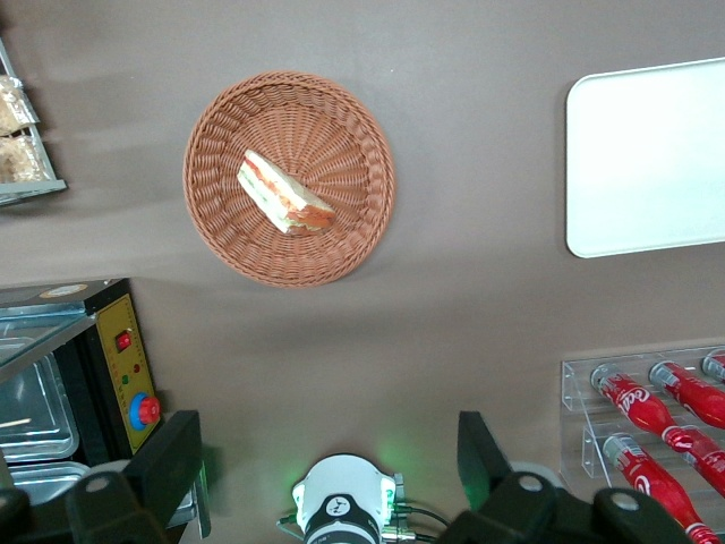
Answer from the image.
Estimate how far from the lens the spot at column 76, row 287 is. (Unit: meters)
0.660 meters
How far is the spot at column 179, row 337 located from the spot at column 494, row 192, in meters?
0.557 meters
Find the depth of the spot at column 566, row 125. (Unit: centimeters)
63.5 centimeters
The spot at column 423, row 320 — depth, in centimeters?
72.1 centimeters
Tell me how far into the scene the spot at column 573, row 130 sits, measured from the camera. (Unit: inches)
25.1 inches
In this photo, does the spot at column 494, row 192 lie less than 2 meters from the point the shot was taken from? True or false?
true
